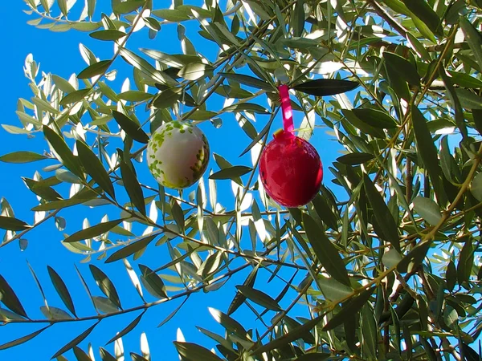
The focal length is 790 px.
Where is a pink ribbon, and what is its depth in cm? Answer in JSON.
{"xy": [286, 110], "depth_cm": 62.7}
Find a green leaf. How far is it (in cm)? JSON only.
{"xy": [428, 153], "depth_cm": 51.7}
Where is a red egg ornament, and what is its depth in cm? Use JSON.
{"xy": [290, 164], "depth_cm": 62.8}
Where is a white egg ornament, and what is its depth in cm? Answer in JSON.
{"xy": [177, 154], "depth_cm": 67.9}
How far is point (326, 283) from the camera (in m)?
0.539
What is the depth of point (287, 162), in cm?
62.9
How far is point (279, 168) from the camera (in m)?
0.630
